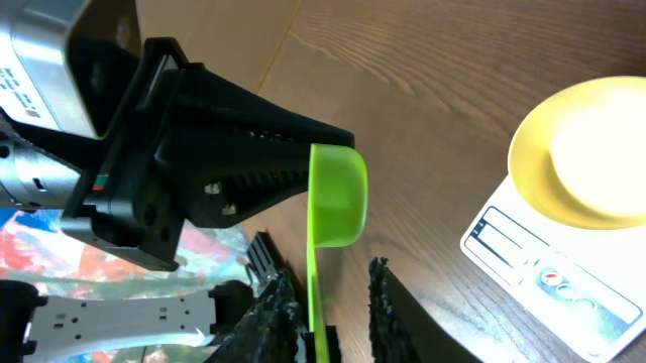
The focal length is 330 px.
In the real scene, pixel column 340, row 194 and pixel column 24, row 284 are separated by 42.2 centimetres, point to point.
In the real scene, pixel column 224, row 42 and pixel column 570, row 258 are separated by 81.7 centimetres, point to point.
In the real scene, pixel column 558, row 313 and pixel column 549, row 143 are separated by 15.2 centimetres, point to point.
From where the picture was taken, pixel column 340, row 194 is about 12.6 centimetres away.
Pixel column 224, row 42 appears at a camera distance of 81.9 centimetres.
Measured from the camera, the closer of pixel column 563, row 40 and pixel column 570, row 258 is pixel column 570, row 258.
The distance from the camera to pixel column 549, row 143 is 29.7 centimetres.
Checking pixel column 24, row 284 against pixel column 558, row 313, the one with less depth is pixel column 558, row 313.
